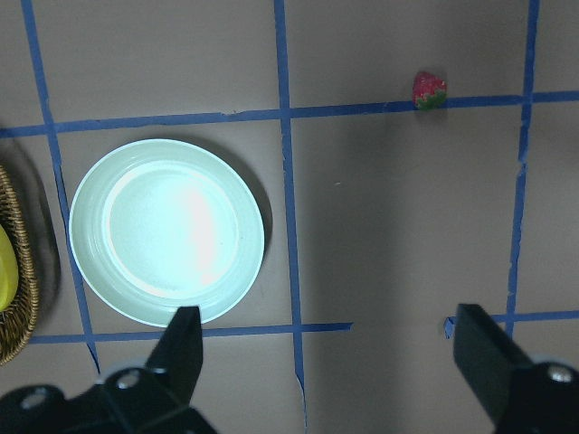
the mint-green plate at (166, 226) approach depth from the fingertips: 0.28 m.
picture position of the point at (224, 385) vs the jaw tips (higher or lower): Lower.
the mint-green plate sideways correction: Left: 0.16 m.
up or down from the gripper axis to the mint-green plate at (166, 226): Down.
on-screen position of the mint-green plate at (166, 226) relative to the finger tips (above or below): Above.
